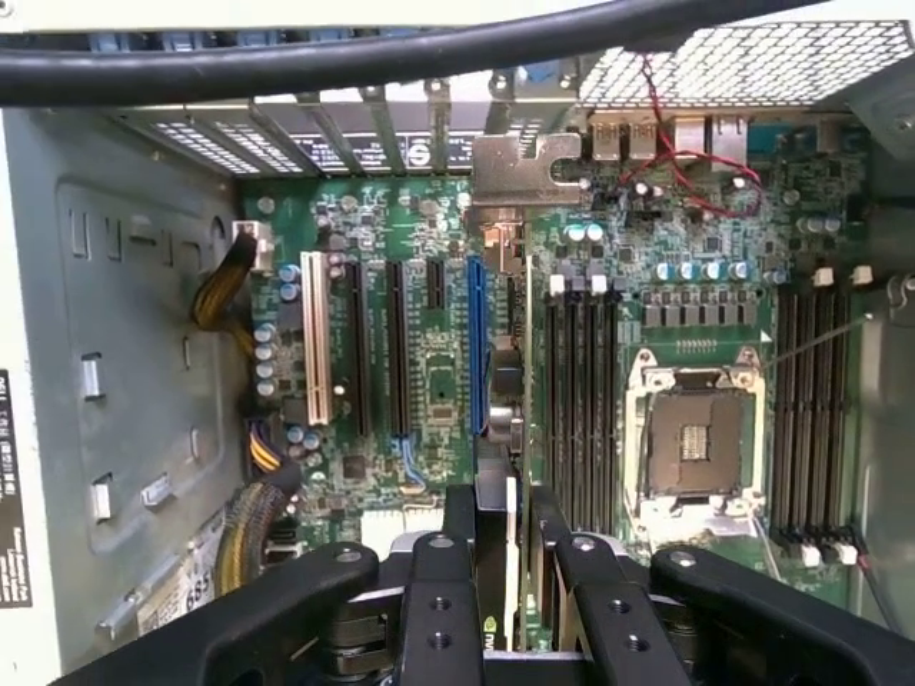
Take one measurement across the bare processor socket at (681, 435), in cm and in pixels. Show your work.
True span ≈ 7.7 cm
Endpoints: (624, 435), (764, 435)
Apparent span = 764 − 624 = 140 px
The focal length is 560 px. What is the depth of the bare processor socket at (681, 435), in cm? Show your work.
Distance = focal length × true span ÷ apparent span = 560 × 7.7 ÷ 140 = 30.8 cm
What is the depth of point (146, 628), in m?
0.195
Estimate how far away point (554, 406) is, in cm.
29.3
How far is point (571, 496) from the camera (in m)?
0.299
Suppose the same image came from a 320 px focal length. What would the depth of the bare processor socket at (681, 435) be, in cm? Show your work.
Distance = focal length × true span ÷ apparent span = 320 × 7.7 ÷ 140 = 17.6 cm
